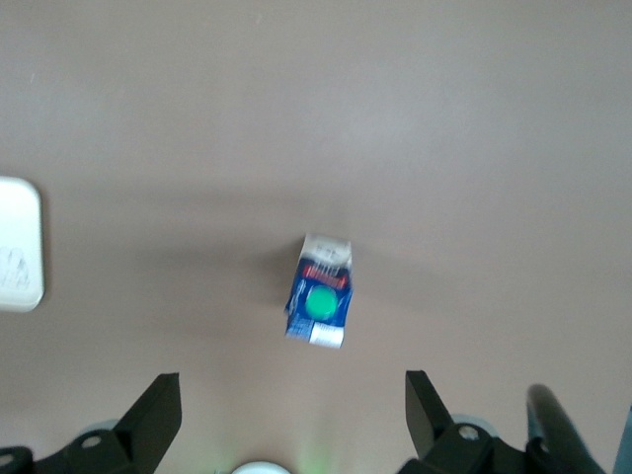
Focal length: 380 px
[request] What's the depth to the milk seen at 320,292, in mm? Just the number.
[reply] 445
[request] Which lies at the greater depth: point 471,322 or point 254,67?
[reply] point 471,322
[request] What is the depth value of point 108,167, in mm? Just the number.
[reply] 610
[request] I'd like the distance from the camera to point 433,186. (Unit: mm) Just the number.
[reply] 613
